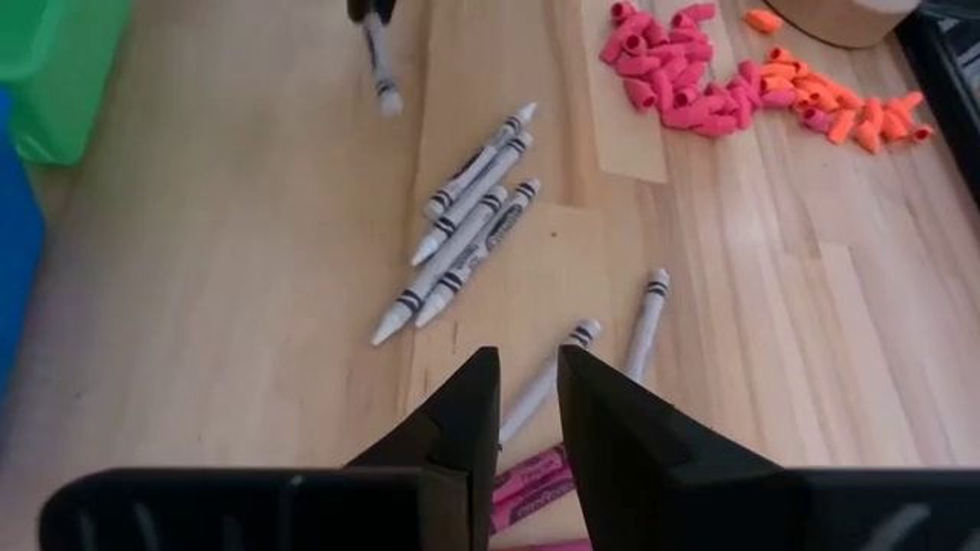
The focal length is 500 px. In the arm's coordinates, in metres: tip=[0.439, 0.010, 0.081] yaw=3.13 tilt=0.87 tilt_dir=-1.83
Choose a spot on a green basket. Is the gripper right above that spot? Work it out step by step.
Green basket: at (58, 32)
Going straight down, the gripper lands at: (452, 432)
Gap right in the picture ≈ -0.133 m
Gap up in the picture ≈ 0.095 m
Picture right, in the arm's axes = (cos(yaw), sin(yaw)) = (cos(3.13), sin(3.13)) = (-1.000, 0.012)
Picture up, in the arm's axes = (-sin(yaw), cos(yaw)) = (-0.012, -1.000)
Move = gap right · picture right + gap up · picture up = -0.133 · (-1.000, 0.012) + 0.095 · (-0.012, -1.000) = (0.132, -0.097) m
New position = tip + move = (0.439, 0.010) + (0.132, -0.097) = (0.571, -0.087) m
Length of the move = √(0.132² + (-0.097)²) = 0.164 m
Lined up (within 0.02 m)? 0.164 ≥ 0.02, so no
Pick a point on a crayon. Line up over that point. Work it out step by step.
Crayon: at (444, 198)
Going straight down, the gripper lands at: (452, 432)
Gap right in the picture ≈ -0.009 m
Gap up in the picture ≈ 0.097 m
Picture right, in the arm's axes = (cos(yaw), sin(yaw)) = (cos(3.13), sin(3.13)) = (-1.000, 0.012)
Picture up, in the arm's axes = (-sin(yaw), cos(yaw)) = (-0.012, -1.000)
Move = gap right · picture right + gap up · picture up = -0.009 · (-1.000, 0.012) + 0.097 · (-0.012, -1.000) = (0.008, -0.097) m
New position = tip + move = (0.439, 0.010) + (0.008, -0.097) = (0.447, -0.087) m
Length of the move = √(0.008² + (-0.097)²) = 0.097 m
Lined up before moving (within 0.02 m)? 0.097 ≥ 0.02, so no
